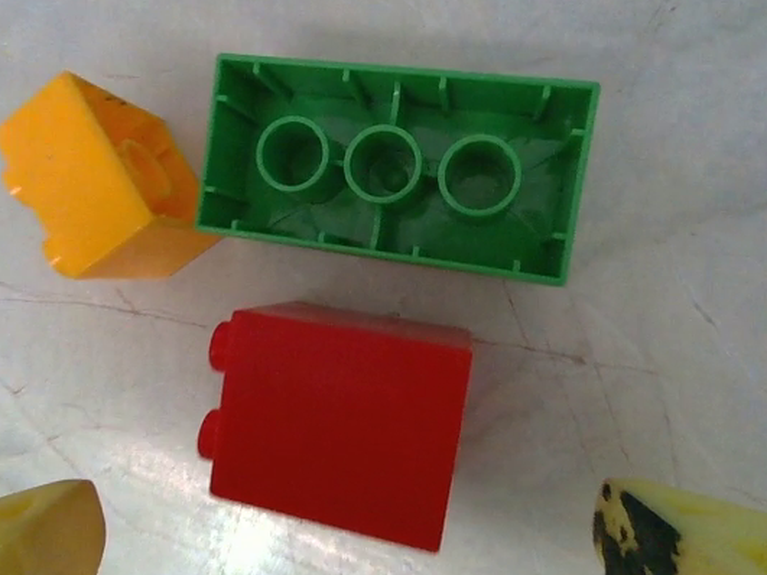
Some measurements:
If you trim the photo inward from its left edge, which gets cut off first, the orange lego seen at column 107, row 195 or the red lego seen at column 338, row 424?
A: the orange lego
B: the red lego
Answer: A: the orange lego
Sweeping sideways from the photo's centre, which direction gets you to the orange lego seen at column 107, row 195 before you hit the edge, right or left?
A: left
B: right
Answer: A: left
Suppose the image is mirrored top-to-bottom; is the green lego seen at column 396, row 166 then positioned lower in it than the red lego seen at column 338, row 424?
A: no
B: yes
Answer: B: yes
